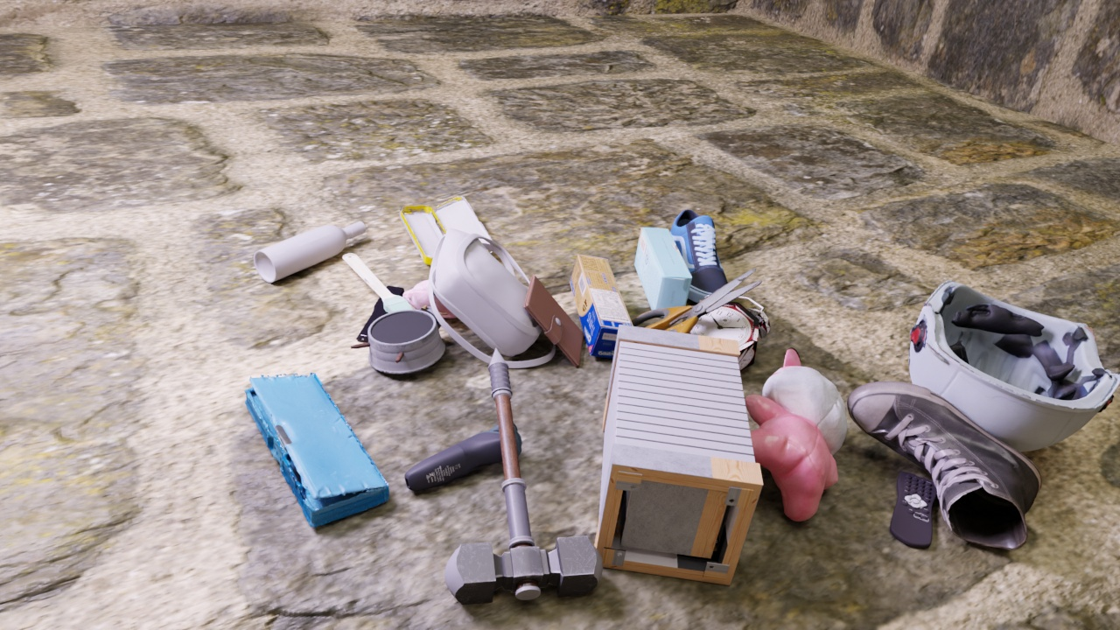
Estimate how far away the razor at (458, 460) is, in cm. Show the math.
Edges: (405, 481), (500, 442)
Physical size across the line of sight ≈ 11.7 cm
Size in pixels = √((500 − 405)² + (481 − 442)²) = 103 px
Focal length ≈ 800 px
Depth = focal length × physical size / size in pixels = 800 × 11.7 / 103 = 90.9 cm
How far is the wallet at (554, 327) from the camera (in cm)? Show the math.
Edges: (530, 277), (579, 366)
Physical size across the line of sight ≈ 14.4 cm
Size in pixels = √((579 − 530)² + (366 − 277)²) = 102 px
Depth = focal length × physical size / size in pixels = 800 × 14.4 / 102 = 112.9 cm
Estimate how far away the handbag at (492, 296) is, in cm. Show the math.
Edges: (486, 236), (487, 363)
Physical size across the line of sight ≈ 18.5 cm
Size in pixels = √((487 − 486)² + (363 − 236)²) = 127 px
Depth = focal length × physical size / size in pixels = 800 × 18.5 / 127 = 116.5 cm
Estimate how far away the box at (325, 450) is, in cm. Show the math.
Edges: (280, 375), (354, 514)
Physical size across the line of sight ≈ 18.0 cm
Size in pixels = √((354 − 280)² + (514 − 375)²) = 157 px
Depth = focal length × physical size / size in pixels = 800 × 18.0 / 157 = 91.7 cm
